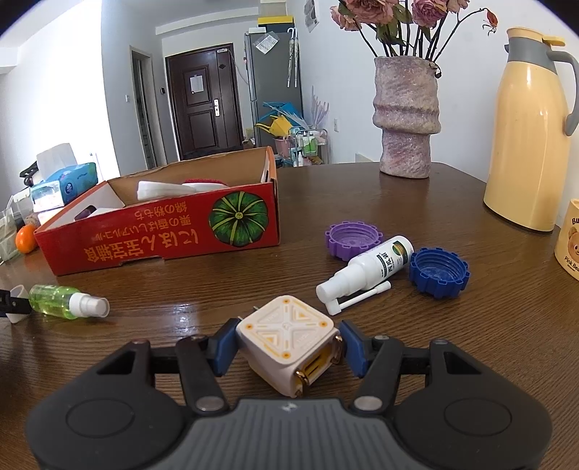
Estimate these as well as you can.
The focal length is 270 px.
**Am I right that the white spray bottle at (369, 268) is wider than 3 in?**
No.

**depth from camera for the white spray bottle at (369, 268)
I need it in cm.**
19.7 cm.

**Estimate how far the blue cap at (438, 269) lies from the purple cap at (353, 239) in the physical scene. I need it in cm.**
8.5 cm.

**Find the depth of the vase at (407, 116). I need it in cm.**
39.4 cm.

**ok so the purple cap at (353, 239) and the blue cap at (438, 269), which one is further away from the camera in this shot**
The purple cap.

